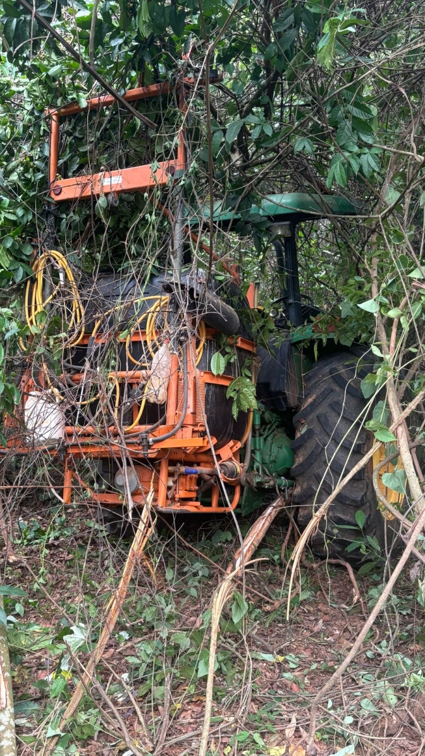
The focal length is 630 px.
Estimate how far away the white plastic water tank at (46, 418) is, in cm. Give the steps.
Edge pixels: (44, 392), (44, 445)
Actual span ~ 24.2 cm
Span in the image = 445 - 392 = 53 px
Distance from the camera = focal length * actual span / span in the image = 630 * 24.2 / 53 = 287.7 cm
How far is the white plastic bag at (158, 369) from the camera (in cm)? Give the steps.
Edge pixels: (164, 342), (156, 403)
Actual span ~ 26.3 cm
Span in the image = sqrt((164 - 156)**2 + (403 - 342)**2) = 62 px
Distance from the camera = focal length * actual span / span in the image = 630 * 26.3 / 62 = 267.2 cm
